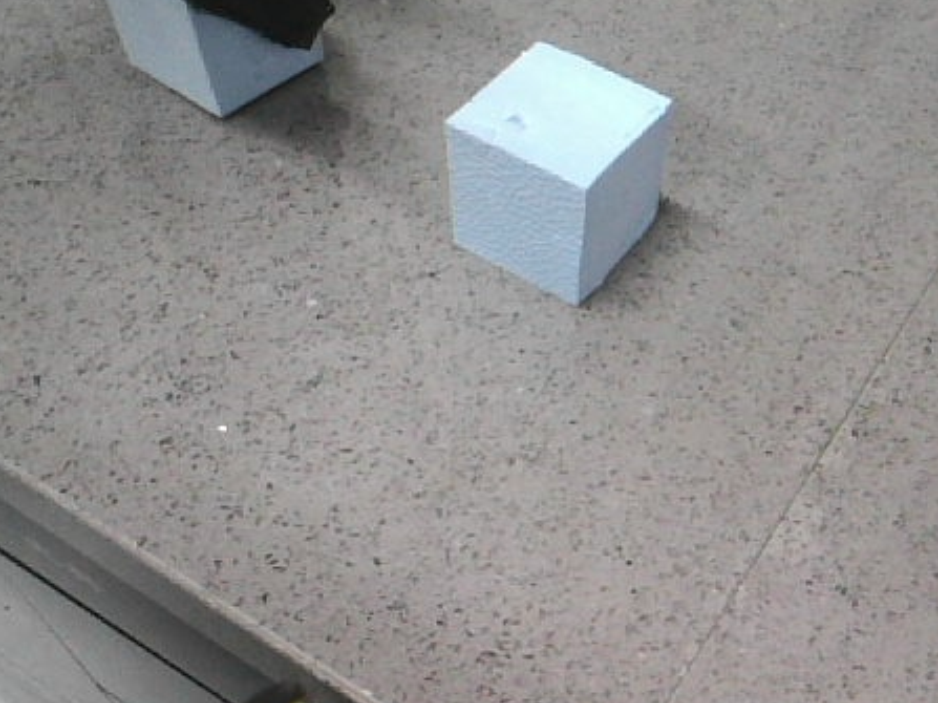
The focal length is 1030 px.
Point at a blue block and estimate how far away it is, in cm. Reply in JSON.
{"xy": [557, 150], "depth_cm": 36.2}
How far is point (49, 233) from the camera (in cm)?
39.8
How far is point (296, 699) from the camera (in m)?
0.11
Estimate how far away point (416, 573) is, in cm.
33.1
